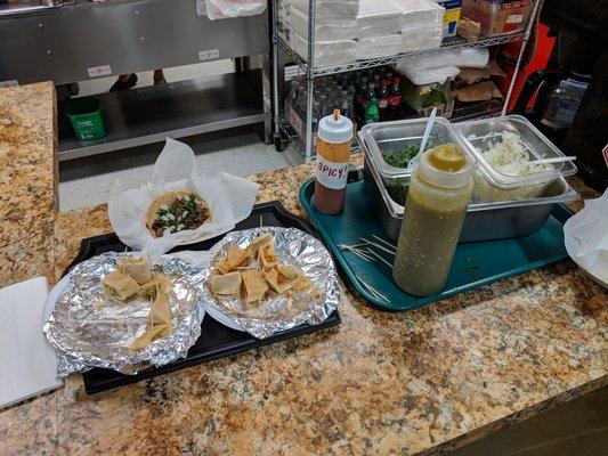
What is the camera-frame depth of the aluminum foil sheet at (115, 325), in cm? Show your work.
Opposite edges: (45, 311), (205, 312)
Real size across the view ≈ 25.6 cm
Size in pixels = sqrt((205 - 45)^2 + (312 - 311)^2) = 160 px
Focal length ≈ 460 px
Depth = focal length * real size / size in pixels = 460 * 25.6 / 160 = 73.6 cm
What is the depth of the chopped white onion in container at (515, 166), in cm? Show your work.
Opposite edges: (475, 179), (550, 179)
Real size across the view ≈ 14.8 cm
Size in pixels = 550 - 475 = 75 px
Depth = focal length * real size / size in pixels = 460 * 14.8 / 75 = 90.8 cm
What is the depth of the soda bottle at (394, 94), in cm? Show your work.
Opposite edges: (394, 75), (394, 119)
Real size across the view ≈ 21.9 cm
Size in pixels = 119 - 75 = 44 px
Depth = focal length * real size / size in pixels = 460 * 21.9 / 44 = 229.0 cm
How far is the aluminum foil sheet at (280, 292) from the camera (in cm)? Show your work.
Opposite edges: (202, 284), (338, 284)
Real size across the view ≈ 23.0 cm
Size in pixels = 338 - 202 = 136 px
Depth = focal length * real size / size in pixels = 460 * 23.0 / 136 = 77.8 cm
